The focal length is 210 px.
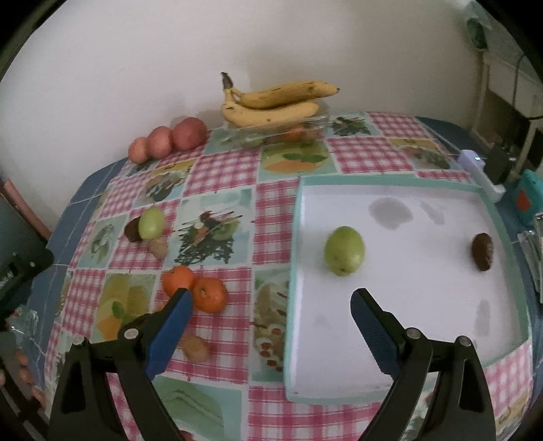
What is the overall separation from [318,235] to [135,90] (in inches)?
22.75

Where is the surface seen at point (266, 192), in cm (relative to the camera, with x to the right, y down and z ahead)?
(-0.5, -5.7, 28.5)

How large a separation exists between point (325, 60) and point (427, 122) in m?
0.301

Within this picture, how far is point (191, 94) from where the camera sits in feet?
1.318

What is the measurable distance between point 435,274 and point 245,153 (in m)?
0.354

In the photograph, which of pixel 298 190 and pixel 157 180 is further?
pixel 157 180

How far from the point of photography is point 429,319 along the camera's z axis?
0.490 feet

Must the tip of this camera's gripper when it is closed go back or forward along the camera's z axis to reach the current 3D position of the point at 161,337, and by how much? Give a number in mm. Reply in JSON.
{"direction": "back", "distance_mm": 62}

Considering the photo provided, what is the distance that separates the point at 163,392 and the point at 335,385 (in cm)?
17.5

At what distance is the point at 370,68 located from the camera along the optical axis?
32.4 cm

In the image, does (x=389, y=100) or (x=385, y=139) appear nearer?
(x=385, y=139)

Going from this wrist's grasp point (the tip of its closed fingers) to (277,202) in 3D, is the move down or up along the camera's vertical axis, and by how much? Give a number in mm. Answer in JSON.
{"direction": "up", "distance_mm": 77}

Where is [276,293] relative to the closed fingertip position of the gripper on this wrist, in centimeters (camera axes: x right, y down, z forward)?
(0.5, 2.4, 7.6)

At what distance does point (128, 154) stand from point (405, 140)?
0.650 metres

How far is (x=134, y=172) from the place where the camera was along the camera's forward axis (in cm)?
43.0

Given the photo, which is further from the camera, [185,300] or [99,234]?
[99,234]

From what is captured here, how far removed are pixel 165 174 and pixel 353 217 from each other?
358mm

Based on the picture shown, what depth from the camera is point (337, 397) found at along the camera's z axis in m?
0.133

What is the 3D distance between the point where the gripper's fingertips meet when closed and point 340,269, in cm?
7.8

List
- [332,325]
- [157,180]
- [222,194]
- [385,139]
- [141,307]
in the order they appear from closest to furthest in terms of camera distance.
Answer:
[332,325] → [141,307] → [222,194] → [385,139] → [157,180]

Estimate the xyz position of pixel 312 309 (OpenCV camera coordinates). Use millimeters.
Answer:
(40, 72, 185)

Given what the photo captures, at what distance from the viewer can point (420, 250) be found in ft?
0.633

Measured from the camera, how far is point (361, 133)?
353 mm

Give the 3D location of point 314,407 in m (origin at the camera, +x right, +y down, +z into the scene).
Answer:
(0.039, 0.153, 0.132)

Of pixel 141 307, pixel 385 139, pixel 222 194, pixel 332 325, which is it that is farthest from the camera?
pixel 385 139

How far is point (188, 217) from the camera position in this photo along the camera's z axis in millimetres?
291

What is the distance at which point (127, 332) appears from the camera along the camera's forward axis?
0.063 m
